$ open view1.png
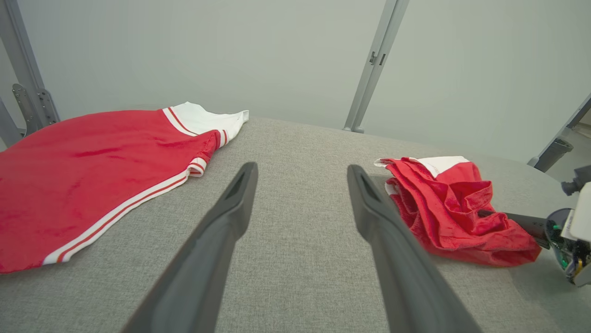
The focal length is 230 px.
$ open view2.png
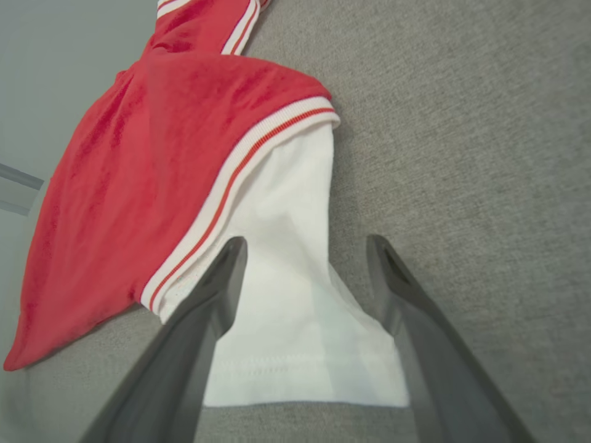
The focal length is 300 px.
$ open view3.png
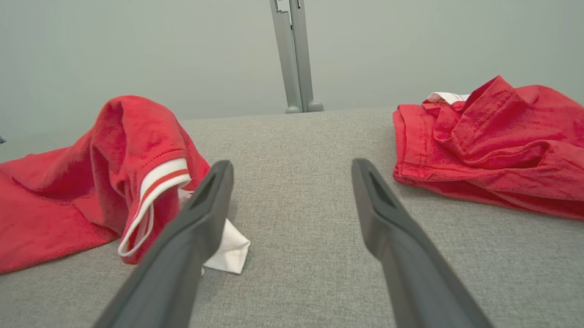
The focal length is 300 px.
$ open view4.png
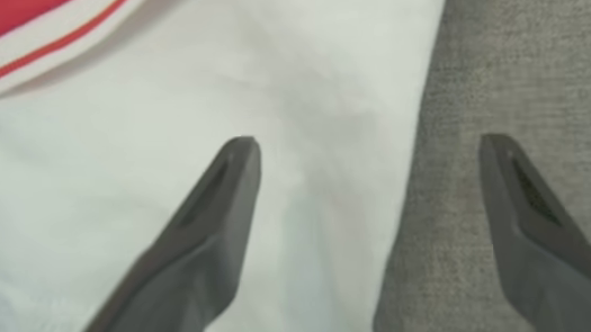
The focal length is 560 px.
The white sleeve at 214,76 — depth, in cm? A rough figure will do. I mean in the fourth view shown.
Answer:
13 cm
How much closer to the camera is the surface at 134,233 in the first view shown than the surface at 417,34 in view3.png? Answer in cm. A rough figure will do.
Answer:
43 cm
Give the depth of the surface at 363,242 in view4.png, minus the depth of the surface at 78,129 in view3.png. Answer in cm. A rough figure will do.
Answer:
-42 cm
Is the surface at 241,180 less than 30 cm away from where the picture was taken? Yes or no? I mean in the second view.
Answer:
Yes
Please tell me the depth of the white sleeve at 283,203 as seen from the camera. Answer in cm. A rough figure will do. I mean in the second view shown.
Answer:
12 cm
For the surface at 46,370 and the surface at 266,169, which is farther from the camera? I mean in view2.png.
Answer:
The surface at 46,370
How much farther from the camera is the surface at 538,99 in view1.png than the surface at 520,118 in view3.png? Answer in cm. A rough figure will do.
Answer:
55 cm
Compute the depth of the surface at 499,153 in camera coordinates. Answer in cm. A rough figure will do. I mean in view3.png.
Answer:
23 cm
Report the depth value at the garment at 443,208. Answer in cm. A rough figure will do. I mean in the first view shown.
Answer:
23 cm
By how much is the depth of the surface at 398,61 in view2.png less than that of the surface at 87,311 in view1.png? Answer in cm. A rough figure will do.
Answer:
2 cm
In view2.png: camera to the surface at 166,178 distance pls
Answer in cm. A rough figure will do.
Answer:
17 cm
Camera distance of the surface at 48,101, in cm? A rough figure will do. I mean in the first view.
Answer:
63 cm
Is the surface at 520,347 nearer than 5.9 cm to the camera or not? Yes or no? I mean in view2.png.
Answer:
No
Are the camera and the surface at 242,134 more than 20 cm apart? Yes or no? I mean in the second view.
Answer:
No
